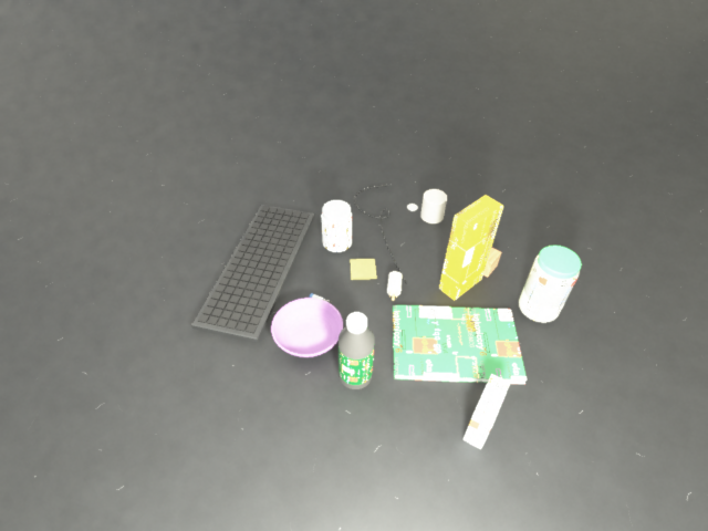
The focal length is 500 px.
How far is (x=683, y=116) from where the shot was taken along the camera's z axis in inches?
58.03

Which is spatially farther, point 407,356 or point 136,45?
point 136,45

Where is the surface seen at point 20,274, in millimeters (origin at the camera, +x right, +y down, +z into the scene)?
(-682, 19, 1015)

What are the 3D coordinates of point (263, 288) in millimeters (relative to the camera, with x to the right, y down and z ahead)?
(-177, 45, 976)

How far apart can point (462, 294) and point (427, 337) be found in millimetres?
142

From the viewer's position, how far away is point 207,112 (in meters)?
1.459

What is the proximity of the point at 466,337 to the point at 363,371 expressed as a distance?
21.8 cm

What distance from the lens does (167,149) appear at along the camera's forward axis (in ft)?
4.347

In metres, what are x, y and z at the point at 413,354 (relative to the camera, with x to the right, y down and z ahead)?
(0.105, 0.158, 0.880)

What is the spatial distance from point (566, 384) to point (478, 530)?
301 mm

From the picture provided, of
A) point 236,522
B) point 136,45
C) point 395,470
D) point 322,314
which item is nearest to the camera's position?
point 236,522

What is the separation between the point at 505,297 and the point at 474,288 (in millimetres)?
62

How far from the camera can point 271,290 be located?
0.972 metres

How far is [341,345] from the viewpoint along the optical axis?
2.539 ft

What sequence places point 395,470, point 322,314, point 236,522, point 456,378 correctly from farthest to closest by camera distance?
point 322,314
point 456,378
point 395,470
point 236,522

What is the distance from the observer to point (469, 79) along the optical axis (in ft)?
5.316

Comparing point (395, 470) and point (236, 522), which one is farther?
point (395, 470)

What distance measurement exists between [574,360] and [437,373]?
25.5cm

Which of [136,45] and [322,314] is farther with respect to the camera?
[136,45]

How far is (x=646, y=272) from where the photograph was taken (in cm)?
103.9

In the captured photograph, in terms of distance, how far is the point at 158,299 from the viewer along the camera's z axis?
975 mm

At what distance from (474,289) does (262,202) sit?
1.739 feet

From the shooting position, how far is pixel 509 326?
3.032 ft
